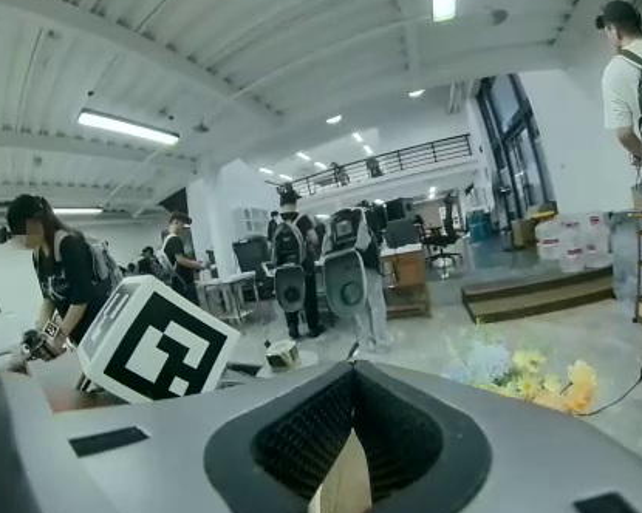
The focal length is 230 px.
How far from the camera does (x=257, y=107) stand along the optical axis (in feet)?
8.355

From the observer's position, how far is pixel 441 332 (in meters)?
1.846

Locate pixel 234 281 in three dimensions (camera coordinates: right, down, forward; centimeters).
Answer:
(-117.1, 34.6, 310.3)

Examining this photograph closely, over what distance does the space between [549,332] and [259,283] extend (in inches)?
139.12

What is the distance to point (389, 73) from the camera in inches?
89.80

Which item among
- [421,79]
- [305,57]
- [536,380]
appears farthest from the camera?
[421,79]

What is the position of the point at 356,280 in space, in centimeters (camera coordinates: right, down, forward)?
(23.9, 16.4, 155.8)

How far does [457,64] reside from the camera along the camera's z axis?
1941 mm

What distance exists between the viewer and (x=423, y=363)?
1.486m

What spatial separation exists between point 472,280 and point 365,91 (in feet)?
8.661

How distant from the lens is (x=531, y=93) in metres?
2.276

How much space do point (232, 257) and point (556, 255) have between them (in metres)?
4.617

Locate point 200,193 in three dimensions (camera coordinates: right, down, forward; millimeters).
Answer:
(-2189, -1102, 3957)

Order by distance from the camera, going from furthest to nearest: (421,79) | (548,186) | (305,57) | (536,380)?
1. (548,186)
2. (421,79)
3. (305,57)
4. (536,380)

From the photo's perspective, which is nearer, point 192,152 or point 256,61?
point 256,61

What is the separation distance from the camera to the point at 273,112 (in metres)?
2.807

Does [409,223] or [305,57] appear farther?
[409,223]

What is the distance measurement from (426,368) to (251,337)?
2172 mm

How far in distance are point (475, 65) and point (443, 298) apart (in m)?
2.849

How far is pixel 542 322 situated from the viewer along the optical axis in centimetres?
139.7

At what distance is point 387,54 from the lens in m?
1.957

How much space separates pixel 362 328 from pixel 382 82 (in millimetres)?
2786

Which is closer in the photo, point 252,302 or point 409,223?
point 409,223
